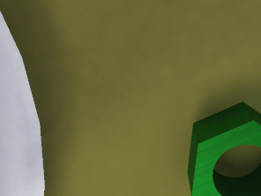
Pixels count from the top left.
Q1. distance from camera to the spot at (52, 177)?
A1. 5.7 in.

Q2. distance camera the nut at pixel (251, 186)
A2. 5.4 in.

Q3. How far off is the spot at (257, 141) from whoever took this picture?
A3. 4.9 in.

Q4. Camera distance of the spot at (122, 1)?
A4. 5.0 in.

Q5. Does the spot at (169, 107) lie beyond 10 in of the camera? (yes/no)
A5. No.

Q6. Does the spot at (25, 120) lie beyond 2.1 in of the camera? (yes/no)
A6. Yes.

